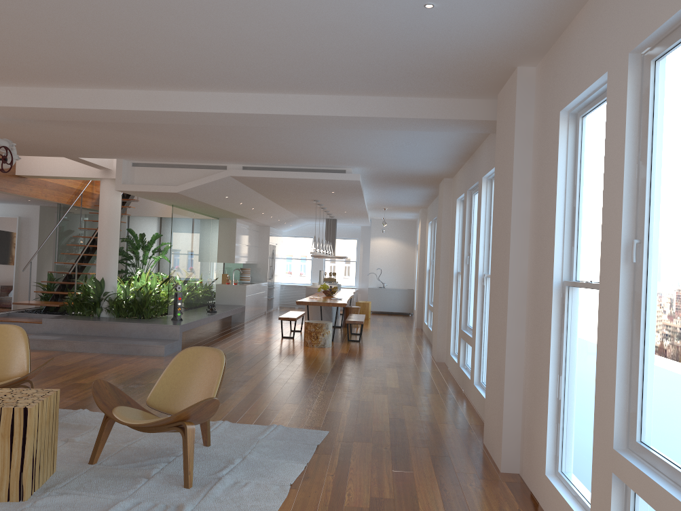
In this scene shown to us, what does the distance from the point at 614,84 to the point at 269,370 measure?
5768 mm

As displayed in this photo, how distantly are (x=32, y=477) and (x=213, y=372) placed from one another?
4.10 feet

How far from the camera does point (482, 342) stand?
6.12 metres

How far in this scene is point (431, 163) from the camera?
7688mm

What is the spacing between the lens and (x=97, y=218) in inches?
503

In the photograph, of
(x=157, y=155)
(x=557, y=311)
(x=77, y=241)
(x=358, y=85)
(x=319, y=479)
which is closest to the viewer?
(x=557, y=311)

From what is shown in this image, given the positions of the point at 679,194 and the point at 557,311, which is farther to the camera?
the point at 557,311

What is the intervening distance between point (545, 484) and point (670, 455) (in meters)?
1.42

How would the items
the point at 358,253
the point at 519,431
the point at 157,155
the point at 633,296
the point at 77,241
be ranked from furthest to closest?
the point at 358,253
the point at 77,241
the point at 157,155
the point at 519,431
the point at 633,296

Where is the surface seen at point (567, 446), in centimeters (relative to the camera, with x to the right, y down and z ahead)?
(127, 107, 337)

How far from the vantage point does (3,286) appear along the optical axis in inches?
507

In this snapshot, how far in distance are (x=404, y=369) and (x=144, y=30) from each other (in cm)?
559

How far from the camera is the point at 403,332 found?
41.0 feet

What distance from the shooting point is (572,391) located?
332 centimetres

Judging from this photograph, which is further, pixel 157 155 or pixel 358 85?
pixel 157 155

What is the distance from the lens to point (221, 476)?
3.77 metres

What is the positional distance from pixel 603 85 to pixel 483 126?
7.41 ft

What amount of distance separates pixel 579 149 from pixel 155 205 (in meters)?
11.9

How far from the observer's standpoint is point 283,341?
10326mm

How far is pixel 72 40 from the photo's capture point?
4035mm

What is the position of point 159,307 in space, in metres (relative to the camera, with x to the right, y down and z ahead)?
(-2.95, 0.85, 9.80)

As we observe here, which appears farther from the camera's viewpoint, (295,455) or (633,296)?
(295,455)

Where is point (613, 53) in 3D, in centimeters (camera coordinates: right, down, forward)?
(124, -91, 273)
